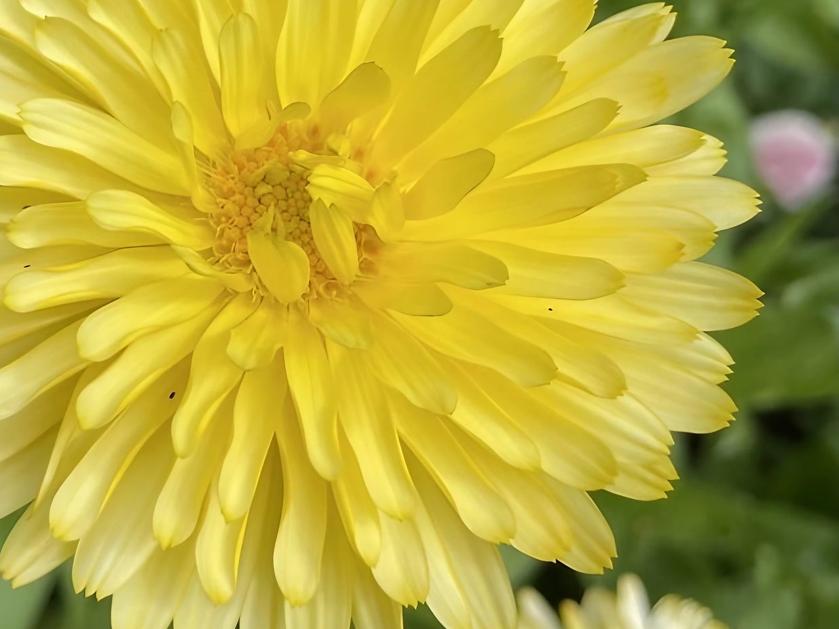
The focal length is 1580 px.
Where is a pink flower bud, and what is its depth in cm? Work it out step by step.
Position in the image: (793, 155)
Edge pixels: (776, 112), (810, 200)
Size in the image = sqrt((810 - 776)^2 + (200 - 112)^2) = 94 px
Actual size ≈ 1.1 cm
Depth = focal length * actual size / size in the image = 1580 * 1.1 / 94 = 18.5 cm
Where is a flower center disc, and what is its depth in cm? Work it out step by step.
Position in the image: (263, 201)
Edge pixels: (248, 269), (282, 125)
Size in the image = sqrt((282 - 248)^2 + (269 - 125)^2) = 148 px
Actual size ≈ 1.1 cm
Depth = focal length * actual size / size in the image = 1580 * 1.1 / 148 = 11.7 cm
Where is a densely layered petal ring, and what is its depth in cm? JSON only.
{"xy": [304, 239], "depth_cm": 11.9}
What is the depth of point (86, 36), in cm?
11.1
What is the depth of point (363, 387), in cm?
11.3
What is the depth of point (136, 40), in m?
0.112
